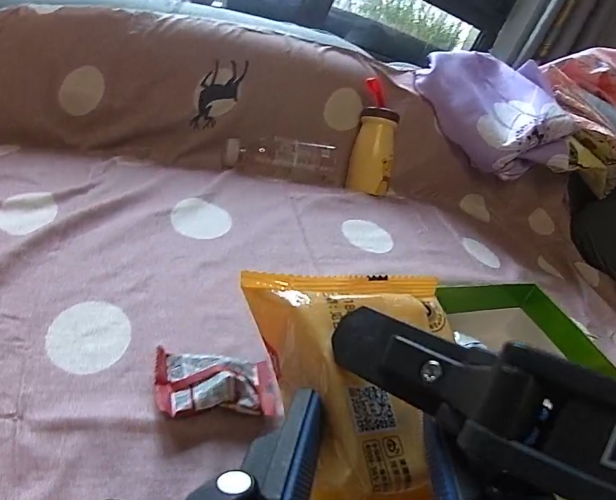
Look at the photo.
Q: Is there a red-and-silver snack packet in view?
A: Yes
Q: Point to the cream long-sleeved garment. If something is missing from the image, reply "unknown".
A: unknown
